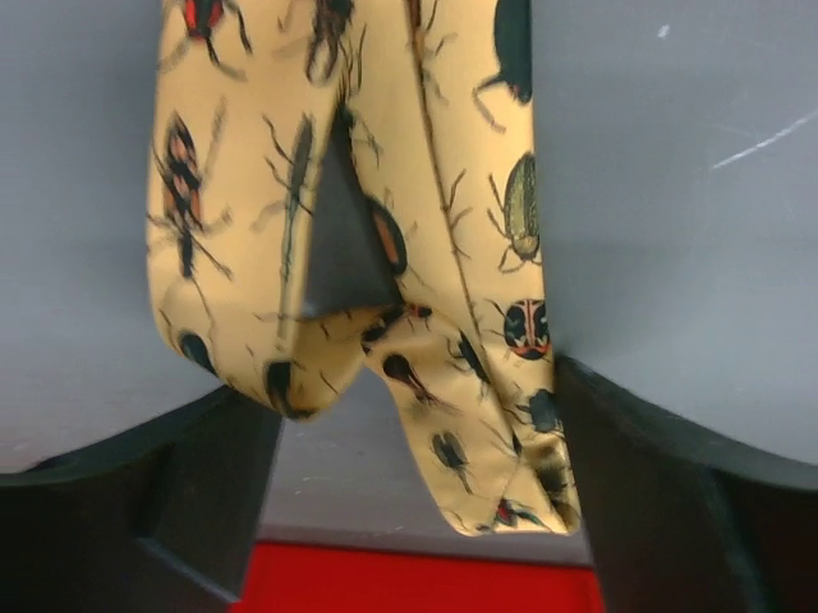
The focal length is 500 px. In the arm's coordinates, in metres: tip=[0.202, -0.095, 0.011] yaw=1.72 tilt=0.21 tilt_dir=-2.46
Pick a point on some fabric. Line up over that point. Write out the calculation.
Fabric: pixel (427, 79)
Where the gripper would land: (418, 371)
Offset right in the picture ≈ 0.004 m
Offset up in the picture ≈ 0.085 m
Picture right, in the arm's axes = (cos(yaw), sin(yaw)) = (cos(1.72), sin(1.72)) = (-0.149, 0.989)
Picture up, in the arm's axes = (-sin(yaw), cos(yaw)) = (-0.989, -0.149)
Move = offset right × picture right + offset up × picture up = 0.004 × (-0.149, 0.989) + 0.085 × (-0.989, -0.149) = (-0.085, -0.009) m
Goal = tip + move = (0.202, -0.095) + (-0.085, -0.009) = (0.117, -0.104) m
Length of the move = √((-0.085)² + (-0.009)²) = 0.085 m
Lined up to begin with (within 0.02 m)? 0.085 ≥ 0.02, so no
